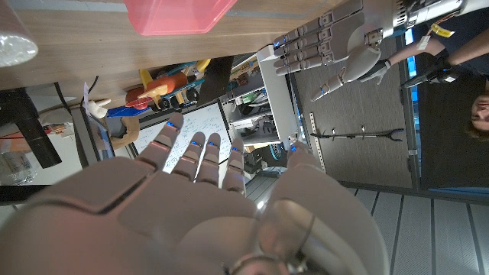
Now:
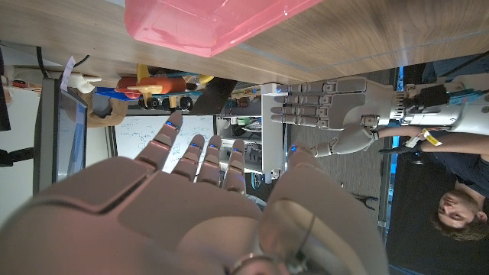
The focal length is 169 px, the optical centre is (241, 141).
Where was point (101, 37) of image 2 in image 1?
[105, 53]
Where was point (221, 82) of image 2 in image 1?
[217, 63]
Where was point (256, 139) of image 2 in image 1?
[265, 111]
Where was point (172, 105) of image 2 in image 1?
[180, 101]
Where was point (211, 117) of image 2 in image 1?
[216, 105]
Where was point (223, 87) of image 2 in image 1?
[221, 69]
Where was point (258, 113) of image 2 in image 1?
[261, 85]
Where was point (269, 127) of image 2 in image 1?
[275, 94]
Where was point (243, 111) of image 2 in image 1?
[245, 89]
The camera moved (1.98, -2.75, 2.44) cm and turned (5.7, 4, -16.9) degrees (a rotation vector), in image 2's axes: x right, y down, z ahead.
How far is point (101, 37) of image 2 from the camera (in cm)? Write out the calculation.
Match in image 1: (105, 53)
Lens distortion: small, but non-square pixels can throw off triangulation
Estimated depth ≈ 31.1 cm
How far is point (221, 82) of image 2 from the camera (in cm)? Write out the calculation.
Match in image 1: (217, 63)
Lens distortion: small, but non-square pixels can throw off triangulation
Estimated depth ≈ 75.6 cm
